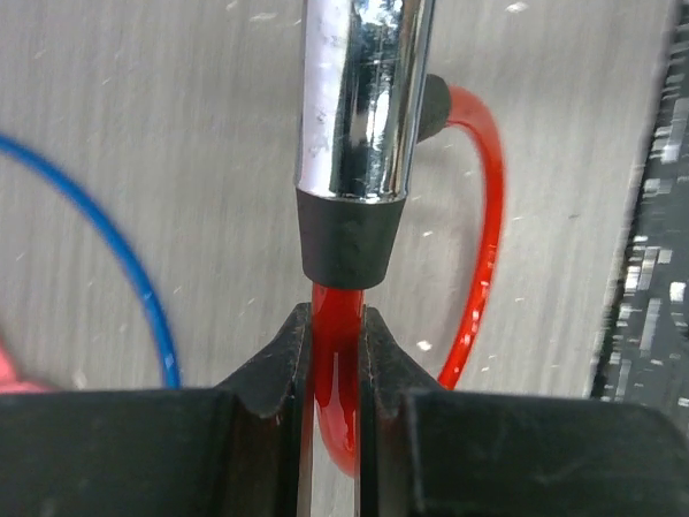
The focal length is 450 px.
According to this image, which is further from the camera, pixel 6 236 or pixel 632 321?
pixel 6 236

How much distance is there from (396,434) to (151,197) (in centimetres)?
33.2

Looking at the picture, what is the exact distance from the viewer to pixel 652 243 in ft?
0.986

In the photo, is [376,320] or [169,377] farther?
[169,377]

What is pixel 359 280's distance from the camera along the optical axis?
0.321 feet

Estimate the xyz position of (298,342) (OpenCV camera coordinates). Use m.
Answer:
(-0.011, 0.020, 0.106)

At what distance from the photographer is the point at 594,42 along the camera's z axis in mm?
296

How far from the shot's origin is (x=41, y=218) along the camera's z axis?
13.52 inches

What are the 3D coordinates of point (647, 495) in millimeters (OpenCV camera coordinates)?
(20, 16, 30)

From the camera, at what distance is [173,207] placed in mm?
332

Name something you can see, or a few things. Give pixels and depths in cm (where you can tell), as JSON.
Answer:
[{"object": "red cable", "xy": [483, 250]}, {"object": "black collar", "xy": [347, 233], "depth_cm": 9.0}]

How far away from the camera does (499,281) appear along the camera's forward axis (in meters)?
0.313

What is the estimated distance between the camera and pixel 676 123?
0.294 metres

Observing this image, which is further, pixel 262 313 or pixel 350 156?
pixel 262 313

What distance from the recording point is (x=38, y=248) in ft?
1.134

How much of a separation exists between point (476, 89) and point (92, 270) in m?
0.311

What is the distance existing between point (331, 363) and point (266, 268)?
0.221 m

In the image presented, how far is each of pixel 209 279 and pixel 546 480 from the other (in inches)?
12.73
